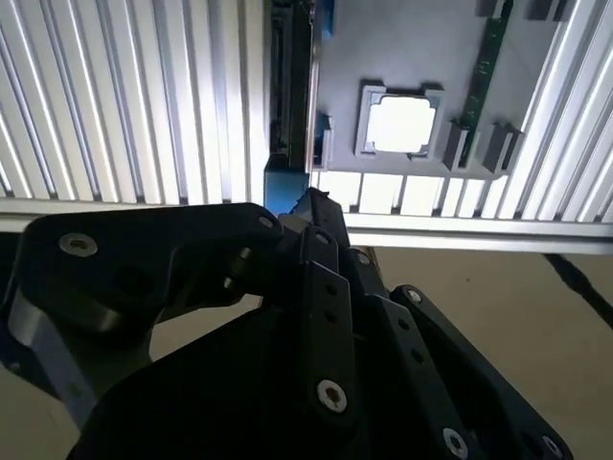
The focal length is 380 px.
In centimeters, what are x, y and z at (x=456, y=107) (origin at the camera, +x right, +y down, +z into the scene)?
(11.9, -9.5, 29.8)

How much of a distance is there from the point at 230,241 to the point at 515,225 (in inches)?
13.50

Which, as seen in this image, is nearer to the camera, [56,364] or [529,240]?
[56,364]

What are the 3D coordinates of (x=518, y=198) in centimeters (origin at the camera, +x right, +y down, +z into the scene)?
(19.7, -2.7, 34.7)

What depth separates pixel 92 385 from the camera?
0.061 m

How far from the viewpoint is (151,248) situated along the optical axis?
8.2 centimetres

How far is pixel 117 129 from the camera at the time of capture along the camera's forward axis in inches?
12.60

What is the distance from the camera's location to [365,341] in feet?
0.311

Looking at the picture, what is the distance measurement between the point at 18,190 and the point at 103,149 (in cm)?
10.0

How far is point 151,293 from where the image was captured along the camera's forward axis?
72mm

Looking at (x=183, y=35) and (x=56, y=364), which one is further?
(x=183, y=35)

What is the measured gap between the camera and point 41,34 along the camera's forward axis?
11.09 inches

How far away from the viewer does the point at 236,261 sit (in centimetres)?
10.7

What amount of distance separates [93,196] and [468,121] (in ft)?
1.117

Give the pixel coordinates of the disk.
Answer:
(287,106)

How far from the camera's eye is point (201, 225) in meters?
0.097

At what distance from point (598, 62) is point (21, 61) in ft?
1.448

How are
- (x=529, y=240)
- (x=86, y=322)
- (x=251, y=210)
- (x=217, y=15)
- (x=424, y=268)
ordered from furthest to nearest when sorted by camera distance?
(x=424, y=268), (x=529, y=240), (x=217, y=15), (x=251, y=210), (x=86, y=322)
